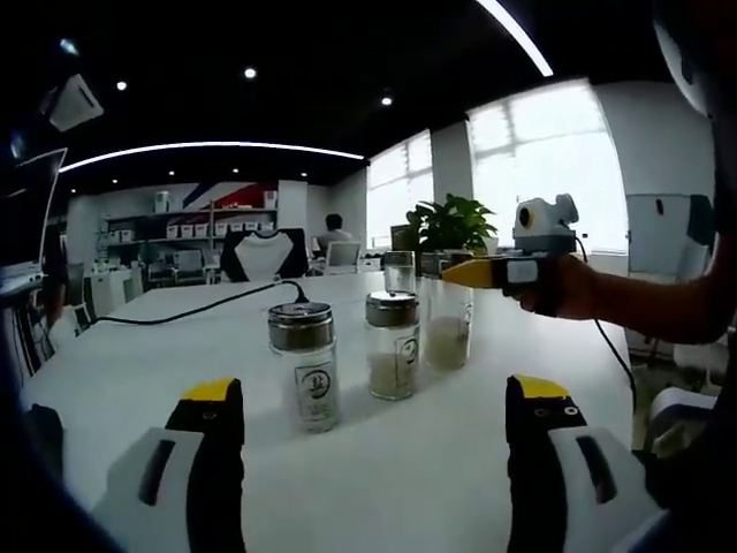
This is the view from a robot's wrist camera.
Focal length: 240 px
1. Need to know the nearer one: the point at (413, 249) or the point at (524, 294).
the point at (524, 294)
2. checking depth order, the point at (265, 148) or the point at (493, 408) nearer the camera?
the point at (493, 408)
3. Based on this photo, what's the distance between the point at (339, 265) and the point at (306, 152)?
304 cm
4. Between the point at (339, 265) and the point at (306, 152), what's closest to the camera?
the point at (339, 265)
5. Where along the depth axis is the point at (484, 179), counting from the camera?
244 cm
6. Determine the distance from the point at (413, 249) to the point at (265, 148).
430 cm
